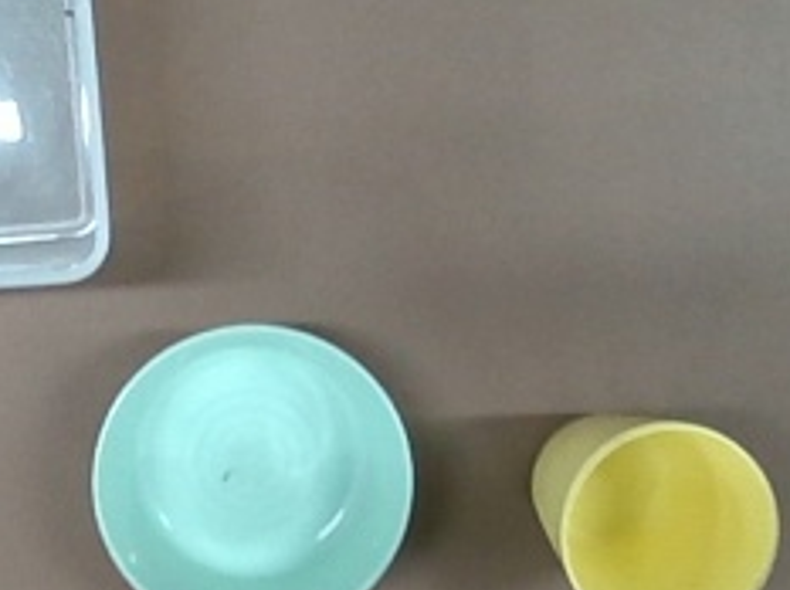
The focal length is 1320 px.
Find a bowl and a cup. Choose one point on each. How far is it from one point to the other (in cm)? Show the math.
Bowl: pixel (252, 479), depth ≈ 53.5 cm
Cup: pixel (669, 530), depth ≈ 50.8 cm
Gap in the image plane ≈ 16.2 cm
Depth gap = 53.5 - 50.8 = 2.7 cm
Total distance = sqrt(gap in the image plane^2 + depth gap^2) = sqrt(16.2^2 + 2.7^2) = 16.4 cm
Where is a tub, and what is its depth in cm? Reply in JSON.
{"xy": [86, 69], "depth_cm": 43.5}
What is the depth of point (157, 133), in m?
0.516
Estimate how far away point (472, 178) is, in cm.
51.8
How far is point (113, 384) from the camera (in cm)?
53.2
